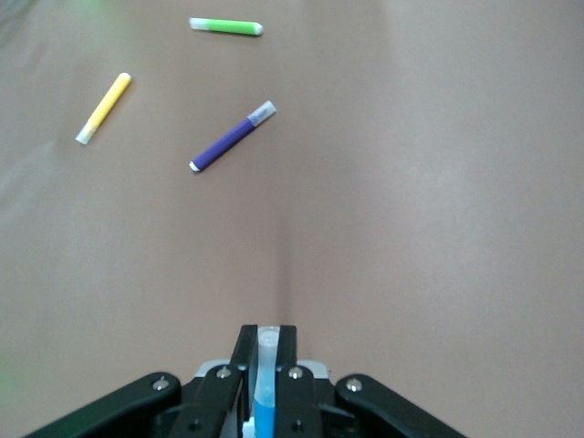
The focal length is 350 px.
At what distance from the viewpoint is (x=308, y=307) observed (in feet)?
1.168

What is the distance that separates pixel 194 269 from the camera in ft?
1.351

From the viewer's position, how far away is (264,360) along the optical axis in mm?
160

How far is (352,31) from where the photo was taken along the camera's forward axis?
45.8 centimetres

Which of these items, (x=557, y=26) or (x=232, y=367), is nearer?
(x=232, y=367)

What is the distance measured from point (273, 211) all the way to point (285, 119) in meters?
0.122

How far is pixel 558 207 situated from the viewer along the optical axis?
0.316 meters

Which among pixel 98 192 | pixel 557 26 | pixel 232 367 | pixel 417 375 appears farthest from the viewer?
pixel 98 192

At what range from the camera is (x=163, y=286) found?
0.418m

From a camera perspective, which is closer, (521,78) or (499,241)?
(499,241)

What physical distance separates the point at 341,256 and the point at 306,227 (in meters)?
0.052

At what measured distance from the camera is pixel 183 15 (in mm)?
580

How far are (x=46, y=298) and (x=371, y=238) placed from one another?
433 millimetres

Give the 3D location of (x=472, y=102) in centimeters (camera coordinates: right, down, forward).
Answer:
(19.0, -12.6, 37.4)

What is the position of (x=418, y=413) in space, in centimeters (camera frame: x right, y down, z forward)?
(3.4, 5.4, 9.7)

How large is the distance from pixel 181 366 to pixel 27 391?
217 mm

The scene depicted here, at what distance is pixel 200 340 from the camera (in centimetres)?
38.0
